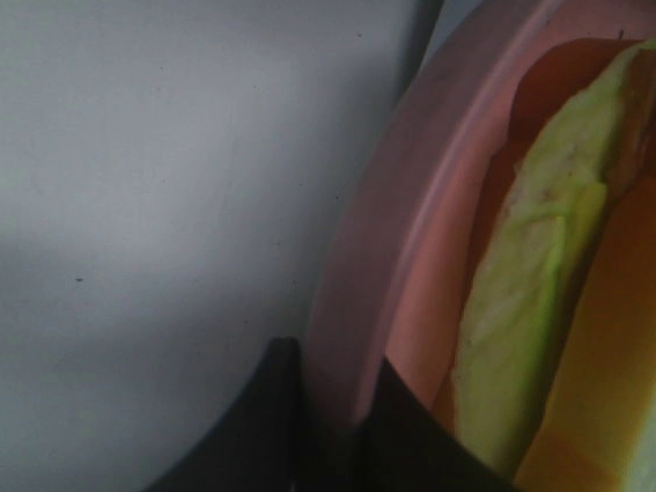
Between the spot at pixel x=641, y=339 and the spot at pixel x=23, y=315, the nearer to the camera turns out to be the spot at pixel x=641, y=339.
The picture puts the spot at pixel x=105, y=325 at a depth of 187 millimeters.
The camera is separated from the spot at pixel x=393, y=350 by 123 millimeters.
